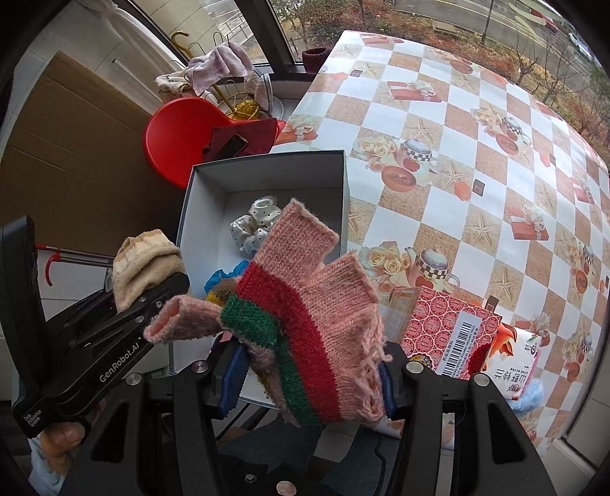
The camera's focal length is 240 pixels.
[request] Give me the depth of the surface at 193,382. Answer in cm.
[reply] 6.8 cm
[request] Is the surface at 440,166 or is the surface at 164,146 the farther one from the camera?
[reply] the surface at 164,146
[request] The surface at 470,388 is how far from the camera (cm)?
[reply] 6.0 cm
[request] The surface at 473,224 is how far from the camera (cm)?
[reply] 27.7 cm
